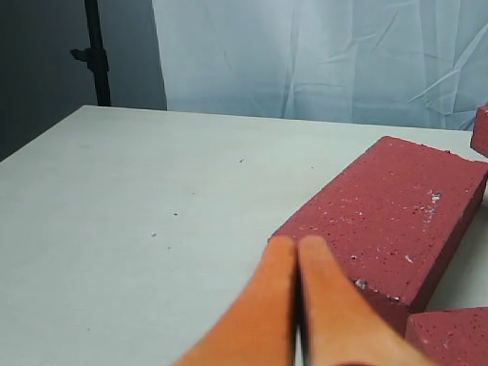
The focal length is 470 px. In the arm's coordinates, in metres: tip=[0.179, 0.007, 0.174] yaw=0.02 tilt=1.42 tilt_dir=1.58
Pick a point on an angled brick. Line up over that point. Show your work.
Angled brick: pixel (399, 213)
Spot straight below the gripper: below the picture
Offset right in the picture ≈ 0.102 m
Offset up in the picture ≈ 0.237 m
Picture right, in the arm's axes = (cos(yaw), sin(yaw)) = (cos(0.02), sin(0.02)) = (1.000, 0.020)
Picture up, in the arm's axes = (-sin(yaw), cos(yaw)) = (-0.020, 1.000)
Move = offset right × picture right + offset up × picture up = 0.102 × (1.000, 0.020) + 0.237 × (-0.020, 1.000) = (0.097, 0.239) m
New position = tip + move = (0.179, 0.007) + (0.097, 0.239) = (0.276, 0.246) m
Distance to move = √(0.097² + 0.239²) = 0.258 m
Lined up already (within 0.02 m)? 0.258 ≥ 0.02, so no
